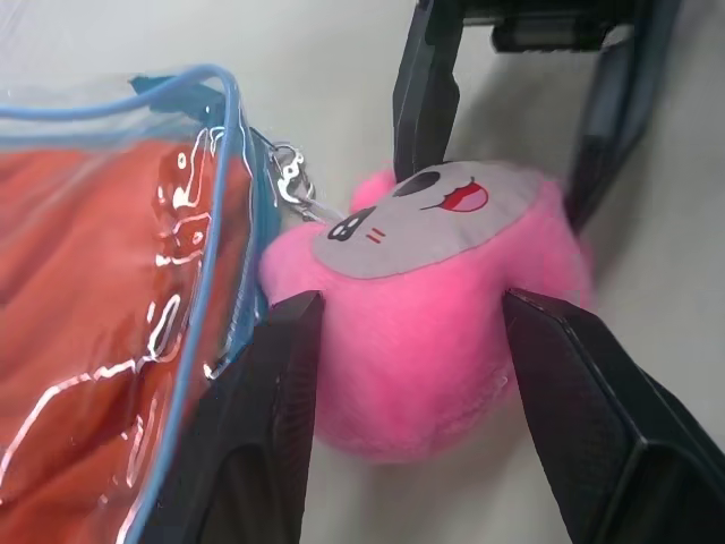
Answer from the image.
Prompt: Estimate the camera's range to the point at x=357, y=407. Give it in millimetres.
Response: 93mm.

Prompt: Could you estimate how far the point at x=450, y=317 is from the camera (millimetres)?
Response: 89mm.

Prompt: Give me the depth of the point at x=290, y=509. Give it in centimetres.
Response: 6.8cm.

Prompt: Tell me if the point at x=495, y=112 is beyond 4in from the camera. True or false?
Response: True.

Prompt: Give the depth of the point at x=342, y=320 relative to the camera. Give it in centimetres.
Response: 9.6cm.

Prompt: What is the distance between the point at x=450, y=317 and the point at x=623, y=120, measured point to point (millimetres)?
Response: 73mm.

